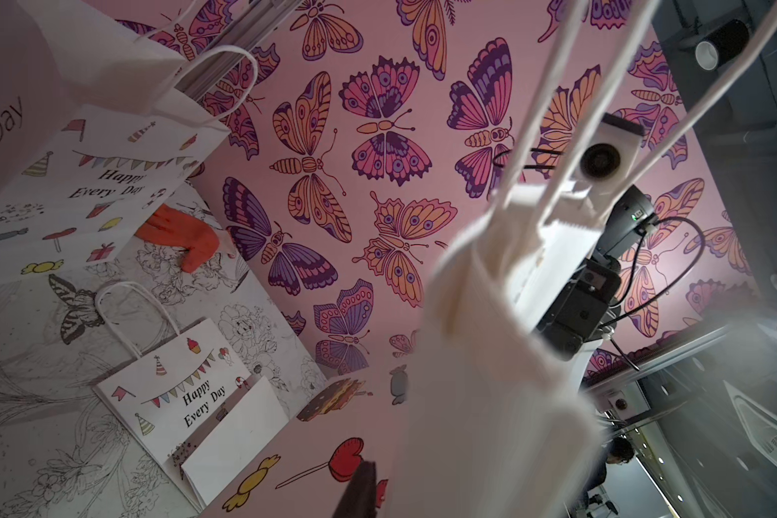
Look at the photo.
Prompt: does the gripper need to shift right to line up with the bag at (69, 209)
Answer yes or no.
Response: no

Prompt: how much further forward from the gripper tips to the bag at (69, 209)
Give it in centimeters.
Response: 26.7 cm

